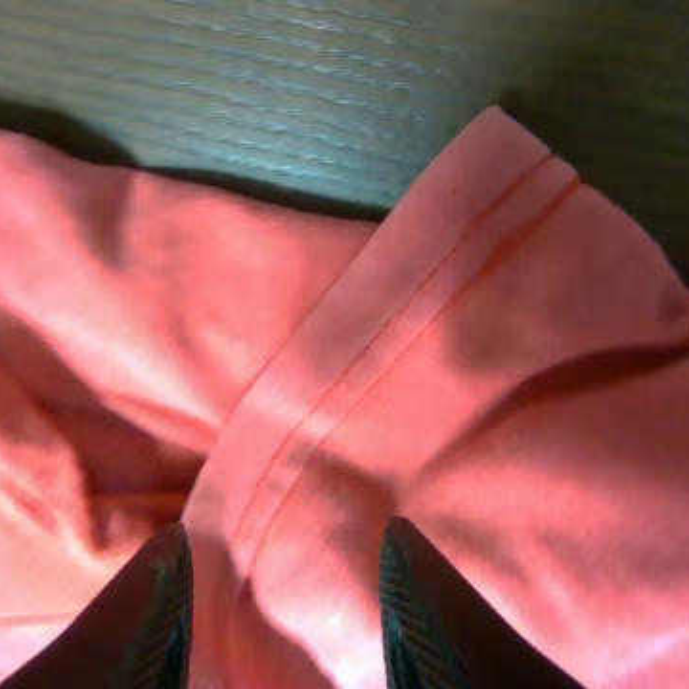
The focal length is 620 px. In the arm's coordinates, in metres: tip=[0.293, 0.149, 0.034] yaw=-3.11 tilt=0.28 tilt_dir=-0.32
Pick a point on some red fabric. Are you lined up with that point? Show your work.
Red fabric: at (25, 347)
Where the gripper would land: (321, 471)
Error right in the image ≈ -0.063 m
Error up in the image ≈ 0.020 m
Image right, in the arm's axes = (cos(yaw), sin(yaw)) = (cos(-3.11), sin(-3.11)) = (-1.000, -0.032)
Image up, in the arm's axes = (-sin(yaw), cos(yaw)) = (0.032, -1.000)
Move = error right * image right + error up * image up = -0.063 * (-1.000, -0.032) + 0.020 * (0.032, -1.000) = (0.064, -0.018) m
Target = tip + move = (0.293, 0.149) + (0.064, -0.018) = (0.357, 0.131) m
Length of the move = sqrt(0.064^2 + (-0.018)^2) = 0.066 m
Lined up (within 0.02 m)? 0.066 >= 0.02, so no
